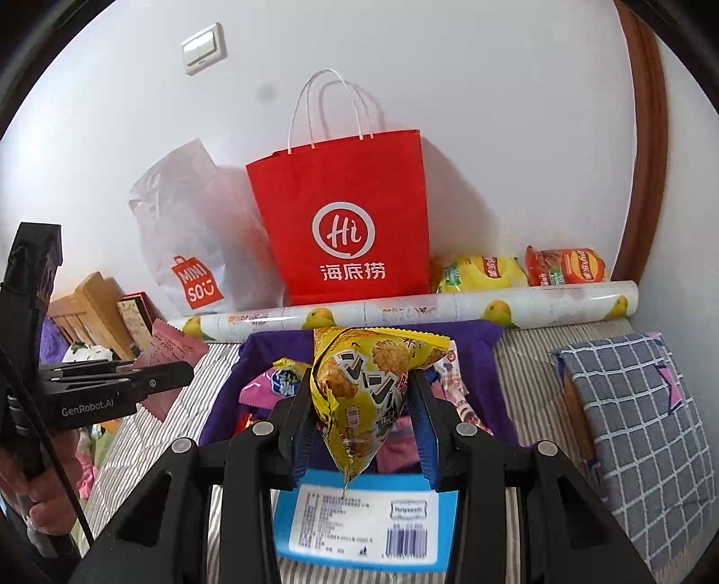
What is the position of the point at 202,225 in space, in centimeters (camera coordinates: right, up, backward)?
(-23.4, 11.5, -33.6)

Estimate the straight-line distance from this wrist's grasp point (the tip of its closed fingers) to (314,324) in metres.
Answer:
0.267

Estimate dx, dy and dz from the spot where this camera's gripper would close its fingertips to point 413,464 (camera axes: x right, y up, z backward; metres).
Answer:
(0.045, -0.117, -0.104)

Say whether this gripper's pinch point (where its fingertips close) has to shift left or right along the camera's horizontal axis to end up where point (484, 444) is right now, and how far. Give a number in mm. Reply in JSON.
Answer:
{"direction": "right", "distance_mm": 34}

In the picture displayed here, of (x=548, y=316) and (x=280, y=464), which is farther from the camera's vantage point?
(x=548, y=316)

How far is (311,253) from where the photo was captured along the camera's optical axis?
15.24 inches

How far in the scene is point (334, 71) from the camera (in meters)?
0.300

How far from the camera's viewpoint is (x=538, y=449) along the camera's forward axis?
61 millimetres

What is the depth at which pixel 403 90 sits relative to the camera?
31.6 cm

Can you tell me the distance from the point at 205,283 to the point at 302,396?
1.305ft

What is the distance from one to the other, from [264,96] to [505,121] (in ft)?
1.260

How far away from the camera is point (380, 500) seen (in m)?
0.178

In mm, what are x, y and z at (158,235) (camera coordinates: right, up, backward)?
(-324, 111, -334)

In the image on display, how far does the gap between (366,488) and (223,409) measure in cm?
20.5

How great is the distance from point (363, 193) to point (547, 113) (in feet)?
1.133

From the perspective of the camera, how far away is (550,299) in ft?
1.103

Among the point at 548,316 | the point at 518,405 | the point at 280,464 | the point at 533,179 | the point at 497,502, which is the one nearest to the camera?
the point at 497,502

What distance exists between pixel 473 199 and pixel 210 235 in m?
0.419

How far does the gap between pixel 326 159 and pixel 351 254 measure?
0.136m

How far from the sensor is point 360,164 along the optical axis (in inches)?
11.74

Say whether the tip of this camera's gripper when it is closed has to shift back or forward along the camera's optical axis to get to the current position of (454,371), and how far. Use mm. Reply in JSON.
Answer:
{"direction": "forward", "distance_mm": 155}

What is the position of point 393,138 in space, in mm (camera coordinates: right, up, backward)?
(33, 194, -276)

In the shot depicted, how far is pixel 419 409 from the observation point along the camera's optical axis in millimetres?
93

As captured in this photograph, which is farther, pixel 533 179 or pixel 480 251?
pixel 480 251

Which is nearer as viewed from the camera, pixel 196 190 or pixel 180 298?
pixel 196 190

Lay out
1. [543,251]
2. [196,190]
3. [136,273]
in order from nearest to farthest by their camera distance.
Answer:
[196,190] < [543,251] < [136,273]

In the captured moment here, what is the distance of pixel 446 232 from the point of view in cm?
46.1
